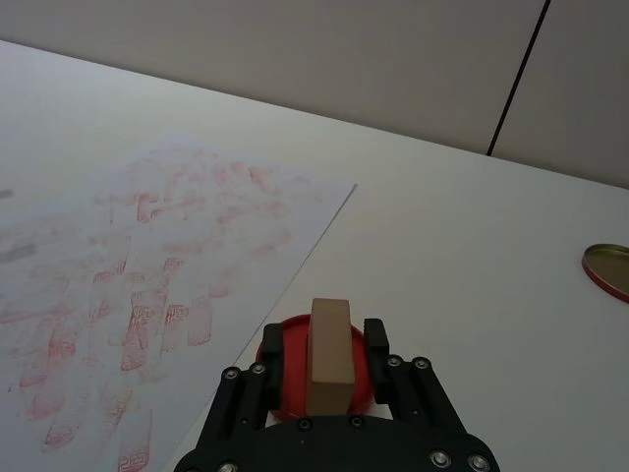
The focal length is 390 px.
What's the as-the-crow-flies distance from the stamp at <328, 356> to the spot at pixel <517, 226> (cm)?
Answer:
roughly 25.8 cm
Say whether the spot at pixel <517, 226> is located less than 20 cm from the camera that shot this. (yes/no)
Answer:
no
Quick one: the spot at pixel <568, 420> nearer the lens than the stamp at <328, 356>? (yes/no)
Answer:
no
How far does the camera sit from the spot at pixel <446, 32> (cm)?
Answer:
roughly 39.1 cm
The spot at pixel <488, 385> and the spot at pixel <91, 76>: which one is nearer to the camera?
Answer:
the spot at pixel <488, 385>
